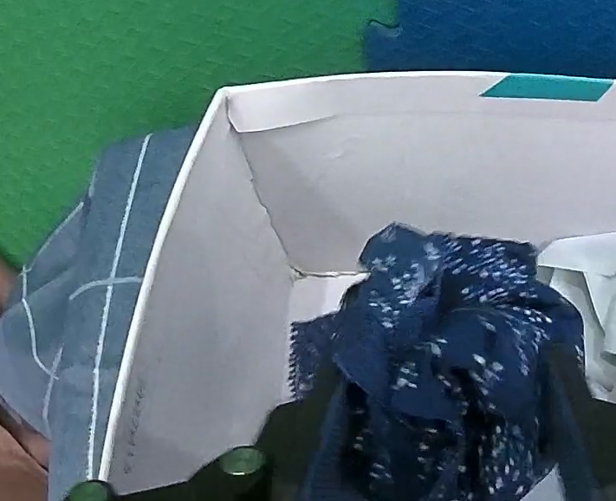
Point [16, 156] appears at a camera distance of 447 millimetres.
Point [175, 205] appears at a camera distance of 145 millimetres.
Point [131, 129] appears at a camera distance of 420 millimetres.
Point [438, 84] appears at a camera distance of 154 millimetres.
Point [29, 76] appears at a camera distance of 382 millimetres.
